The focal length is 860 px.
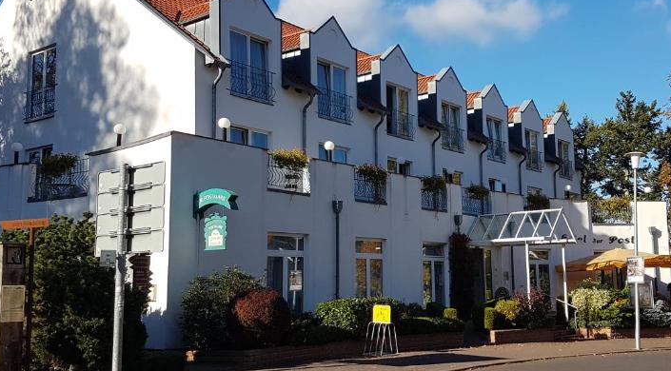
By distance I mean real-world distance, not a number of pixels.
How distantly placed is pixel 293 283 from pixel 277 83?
595 centimetres

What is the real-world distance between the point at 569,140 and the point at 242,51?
945 inches

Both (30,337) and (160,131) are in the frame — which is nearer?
(30,337)

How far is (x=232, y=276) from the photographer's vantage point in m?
19.4

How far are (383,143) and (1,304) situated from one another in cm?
1674

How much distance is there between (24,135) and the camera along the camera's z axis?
27.3m

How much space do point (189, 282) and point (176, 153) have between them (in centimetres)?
290

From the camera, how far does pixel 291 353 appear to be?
18.6m

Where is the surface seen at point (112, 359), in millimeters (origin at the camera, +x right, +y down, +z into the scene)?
(-3829, 2989, 15178)

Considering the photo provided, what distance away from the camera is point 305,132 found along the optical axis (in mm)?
25670

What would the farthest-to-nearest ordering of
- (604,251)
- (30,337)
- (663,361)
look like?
(604,251), (663,361), (30,337)

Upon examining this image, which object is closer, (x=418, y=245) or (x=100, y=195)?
(x=100, y=195)

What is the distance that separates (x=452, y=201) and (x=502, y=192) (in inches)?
152

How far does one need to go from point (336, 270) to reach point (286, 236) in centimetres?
204

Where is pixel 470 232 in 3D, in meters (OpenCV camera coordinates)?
(4.74, 1.65, 29.94)

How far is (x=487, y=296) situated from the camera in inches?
1225

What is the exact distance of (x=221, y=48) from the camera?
22981mm

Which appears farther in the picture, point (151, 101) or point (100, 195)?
point (151, 101)

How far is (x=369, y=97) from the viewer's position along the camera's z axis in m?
29.1

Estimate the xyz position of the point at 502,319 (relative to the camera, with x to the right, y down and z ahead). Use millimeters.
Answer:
(4916, 3946, 25225)

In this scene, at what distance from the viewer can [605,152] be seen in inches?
2306

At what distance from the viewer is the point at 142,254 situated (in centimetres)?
1678

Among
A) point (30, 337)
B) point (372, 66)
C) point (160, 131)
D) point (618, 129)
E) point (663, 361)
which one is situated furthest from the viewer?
point (618, 129)
